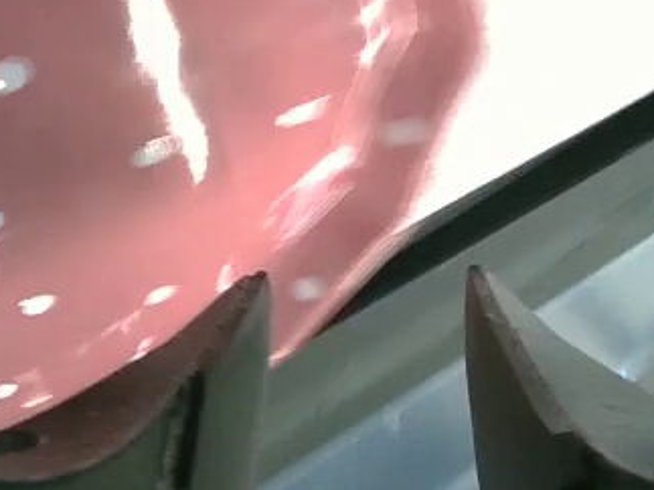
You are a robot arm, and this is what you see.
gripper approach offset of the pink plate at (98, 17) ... 23 mm
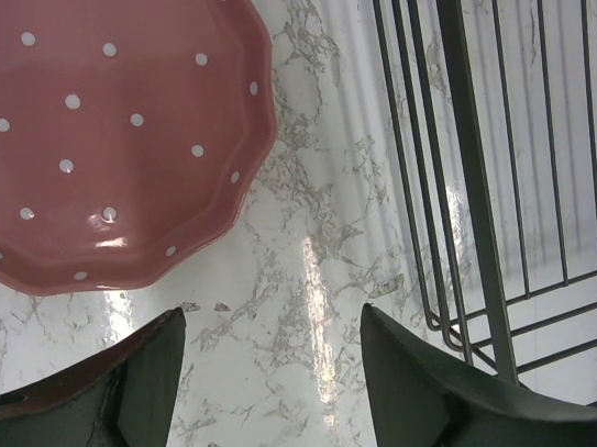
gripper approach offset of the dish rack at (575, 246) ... 123 mm
